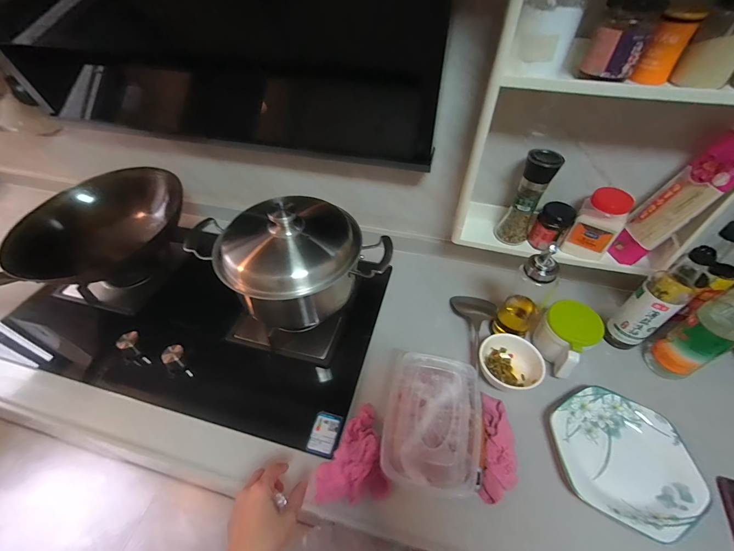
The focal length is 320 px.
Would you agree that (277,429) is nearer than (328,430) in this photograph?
No

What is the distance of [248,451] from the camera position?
21.59 inches

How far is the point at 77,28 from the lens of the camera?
5.128 ft

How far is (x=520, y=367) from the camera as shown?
62.7 cm

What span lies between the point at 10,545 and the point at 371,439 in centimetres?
160.8

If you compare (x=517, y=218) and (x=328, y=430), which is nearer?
(x=328, y=430)

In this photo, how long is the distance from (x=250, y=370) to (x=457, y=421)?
85.8 cm

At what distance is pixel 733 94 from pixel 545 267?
312 millimetres

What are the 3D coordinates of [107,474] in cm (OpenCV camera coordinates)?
(-105.2, 80.8, 130.9)

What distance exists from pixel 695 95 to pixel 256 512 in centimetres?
75.9

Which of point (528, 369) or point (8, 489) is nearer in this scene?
point (528, 369)

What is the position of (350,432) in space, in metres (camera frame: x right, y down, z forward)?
(-0.028, 0.264, 0.544)

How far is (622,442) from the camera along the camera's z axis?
54.7cm

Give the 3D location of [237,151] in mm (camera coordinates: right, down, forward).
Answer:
(-330, -318, 826)

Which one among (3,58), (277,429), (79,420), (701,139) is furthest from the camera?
(277,429)

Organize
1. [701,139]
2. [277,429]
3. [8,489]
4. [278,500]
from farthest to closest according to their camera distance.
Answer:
[8,489]
[277,429]
[701,139]
[278,500]

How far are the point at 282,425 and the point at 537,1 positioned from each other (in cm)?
125.5

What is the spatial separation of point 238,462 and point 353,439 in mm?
197

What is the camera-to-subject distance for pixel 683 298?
1.904ft

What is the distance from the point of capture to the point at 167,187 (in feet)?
2.608

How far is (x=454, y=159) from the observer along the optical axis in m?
0.683

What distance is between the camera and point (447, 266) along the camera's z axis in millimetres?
818

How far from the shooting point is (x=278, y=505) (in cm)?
39.9
